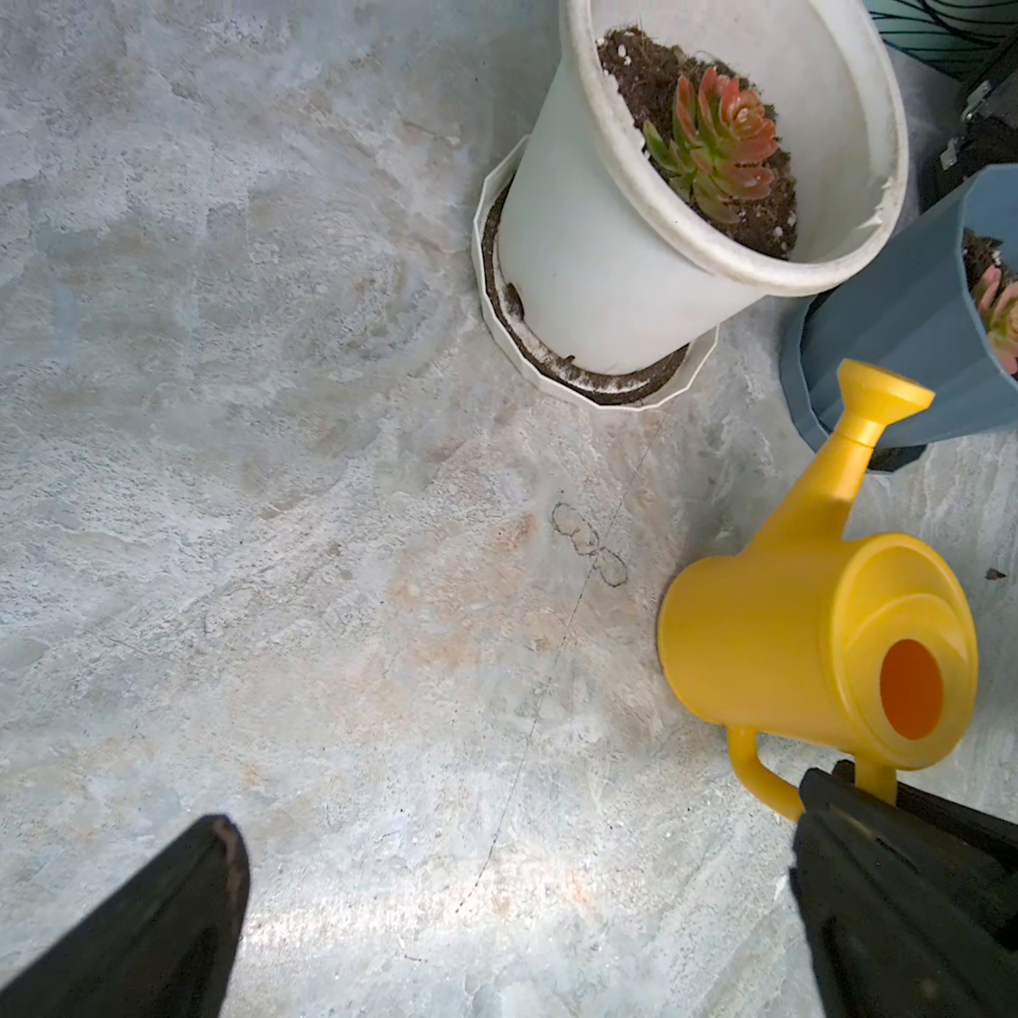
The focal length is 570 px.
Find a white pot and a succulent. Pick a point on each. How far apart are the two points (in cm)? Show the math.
White pot: pixel (623, 273), depth ≈ 24.6 cm
Succulent: pixel (725, 139), depth ≈ 25.4 cm
Gap across the image ≈ 7.6 cm
Depth gap = 25.4 − 24.6 = 0.8 cm
Distance = √(gap across the image² + depth gap²) = √(7.6² + 0.8²) = 7.6 cm
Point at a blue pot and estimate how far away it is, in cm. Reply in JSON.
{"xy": [900, 320], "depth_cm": 32.3}
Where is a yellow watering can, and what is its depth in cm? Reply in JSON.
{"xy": [815, 638], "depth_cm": 23.6}
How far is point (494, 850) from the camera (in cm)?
29.3
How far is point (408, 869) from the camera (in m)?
0.277
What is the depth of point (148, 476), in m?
0.259
